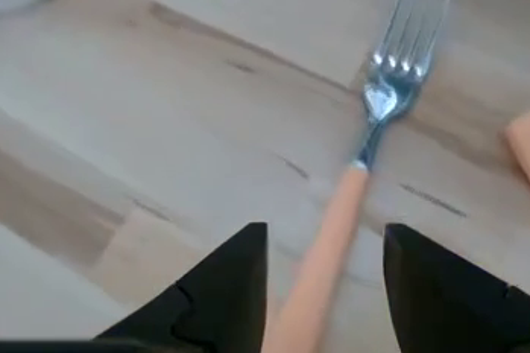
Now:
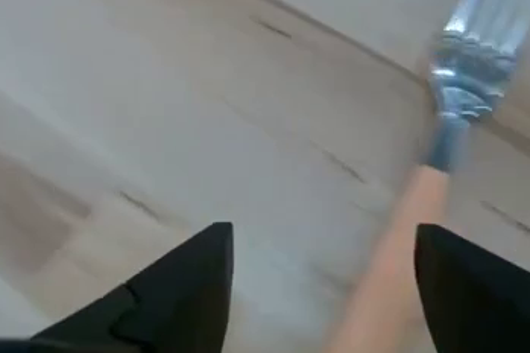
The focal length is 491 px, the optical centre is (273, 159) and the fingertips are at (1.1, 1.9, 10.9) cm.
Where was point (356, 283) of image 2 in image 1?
[303, 254]
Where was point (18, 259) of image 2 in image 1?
[79, 256]
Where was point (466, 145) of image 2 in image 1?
[389, 140]
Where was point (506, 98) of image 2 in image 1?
[421, 99]
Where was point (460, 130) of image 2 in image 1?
[384, 130]
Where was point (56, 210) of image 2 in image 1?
[102, 222]
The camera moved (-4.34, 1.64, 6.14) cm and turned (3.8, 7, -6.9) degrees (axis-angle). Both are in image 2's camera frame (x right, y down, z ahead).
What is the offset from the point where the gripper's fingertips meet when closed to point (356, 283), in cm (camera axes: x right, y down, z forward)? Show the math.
In image 1: (303, 254)
Lens distortion: small
With the camera's turn undone = (303, 254) rotated by (-3.8, -7, 6.9) degrees = (229, 288)
Shift in x = 229 - 356 = -127 px
Pixels from centre = 229 - 273 = -44 px
Depth = (focal length * move right - pixels from centre * move ahead) / shift = (491 * (-4.34) - (-44) * 6.14) / (-127) = (-2130.94 - (-270.16)) / (-127) = -1860.78 / (-127) = 14.7 cm
Right of the camera = (x - centre x) * depth / focal length = (356 - 273) * 14.7 / 491 = 2.5 cm
Down from the camera = (y - centre y) * depth / focal length = (283 - 159) * 14.7 / 491 = 3.7 cm
Offset = (right, down, depth) - fingertips = (2.5, 3.7, 14.7) - (1.1, 1.9, 10.9) = (1.4, 1.8, 3.8) cm
Between the fingers? no
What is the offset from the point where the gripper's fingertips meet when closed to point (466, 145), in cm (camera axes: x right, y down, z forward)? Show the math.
In image 1: (389, 140)
Lens distortion: small
With the camera's turn undone = (389, 140) rotated by (-3.8, -7, 6.9) degrees = (327, 183)
Shift in x = 327 - 466 = -139 px
Pixels from centre = 327 - 273 = 54 px
Depth = (focal length * move right - pixels from centre * move ahead) / shift = (491 * (-4.34) - 54 * 6.14) / (-139) = (-2130.94 - 331.56) / (-139) = -2462.5 / (-139) = 17.7 cm
Right of the camera = (x - centre x) * depth / focal length = (466 - 273) * 17.7 / 491 = 7.0 cm
Down from the camera = (y - centre y) * depth / focal length = (145 - 159) * 17.7 / 491 = -0.5 cm
Offset = (right, down, depth) - fingertips = (7.0, -0.5, 17.7) - (1.1, 1.9, 10.9) = (5.9, -2.4, 6.8) cm
Between the fingers? no
